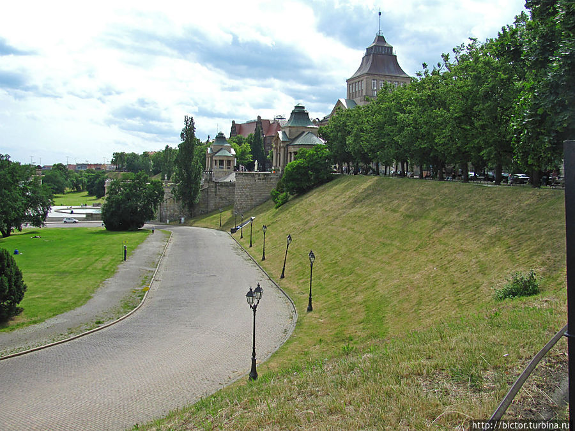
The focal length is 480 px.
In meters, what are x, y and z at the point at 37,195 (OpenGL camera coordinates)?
(-35.09, 2.87, -67.00)

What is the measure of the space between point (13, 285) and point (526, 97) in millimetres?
22041

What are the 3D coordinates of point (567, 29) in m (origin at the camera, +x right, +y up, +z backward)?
(8.77, 5.84, -14.95)

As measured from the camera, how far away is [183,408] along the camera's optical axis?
1214 cm

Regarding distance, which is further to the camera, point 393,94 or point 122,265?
point 393,94

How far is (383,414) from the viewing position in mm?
7887

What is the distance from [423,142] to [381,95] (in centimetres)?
1646

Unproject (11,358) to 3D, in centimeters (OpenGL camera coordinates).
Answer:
(-982, -508, -1697)

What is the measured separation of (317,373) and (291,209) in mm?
45111

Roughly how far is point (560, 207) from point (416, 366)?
16.9 m

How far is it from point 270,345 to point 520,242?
1173 centimetres

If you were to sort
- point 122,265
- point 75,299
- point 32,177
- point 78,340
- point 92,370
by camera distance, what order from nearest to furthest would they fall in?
point 92,370
point 78,340
point 75,299
point 122,265
point 32,177

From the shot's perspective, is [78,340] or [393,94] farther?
[393,94]

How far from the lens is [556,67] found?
14547 millimetres

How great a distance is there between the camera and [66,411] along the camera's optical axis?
42.7 feet

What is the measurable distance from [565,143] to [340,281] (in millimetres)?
22717

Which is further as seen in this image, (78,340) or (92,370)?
(78,340)

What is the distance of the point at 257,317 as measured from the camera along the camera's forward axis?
74.7 ft

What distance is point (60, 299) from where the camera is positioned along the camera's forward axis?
25266 mm

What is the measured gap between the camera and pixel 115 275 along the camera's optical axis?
33.0m

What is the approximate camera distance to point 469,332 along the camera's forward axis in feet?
37.5

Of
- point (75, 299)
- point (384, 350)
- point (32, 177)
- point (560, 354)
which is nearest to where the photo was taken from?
point (560, 354)

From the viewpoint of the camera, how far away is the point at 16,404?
13.4 meters
